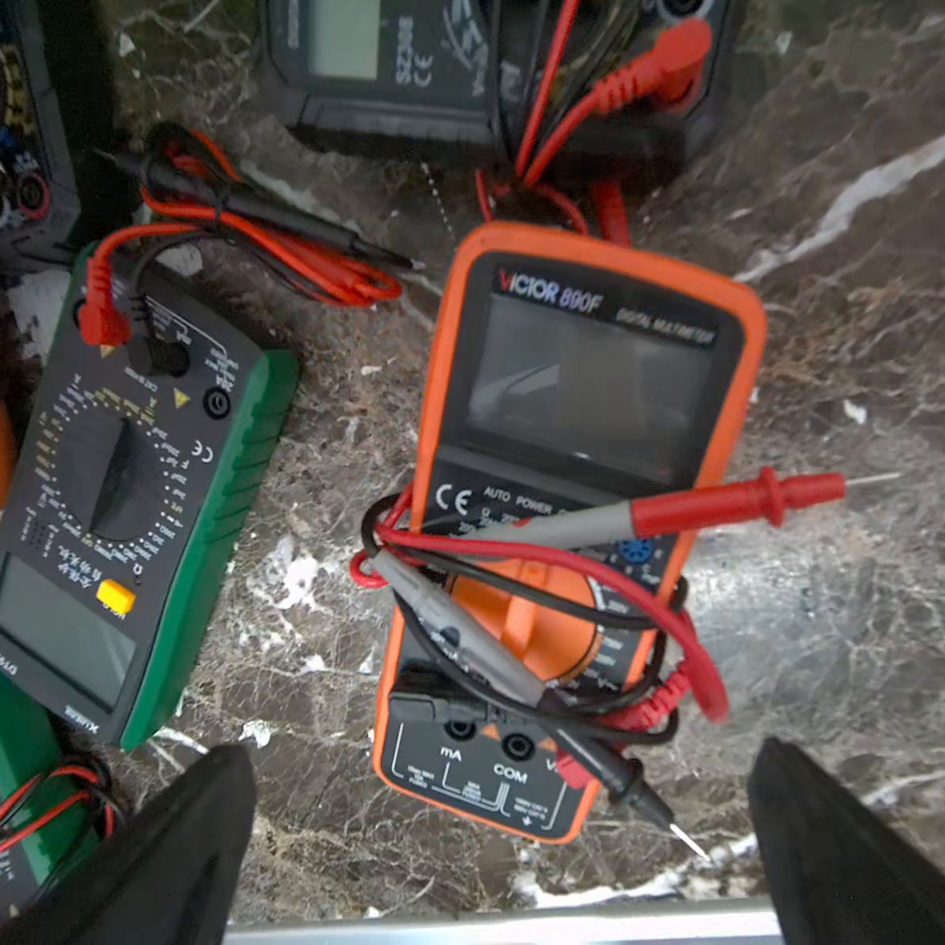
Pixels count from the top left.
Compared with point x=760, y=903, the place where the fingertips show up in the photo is higher.
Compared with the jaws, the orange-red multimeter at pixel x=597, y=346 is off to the right.
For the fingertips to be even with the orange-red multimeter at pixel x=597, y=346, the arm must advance 69 mm.
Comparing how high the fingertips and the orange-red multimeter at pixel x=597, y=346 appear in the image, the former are lower.
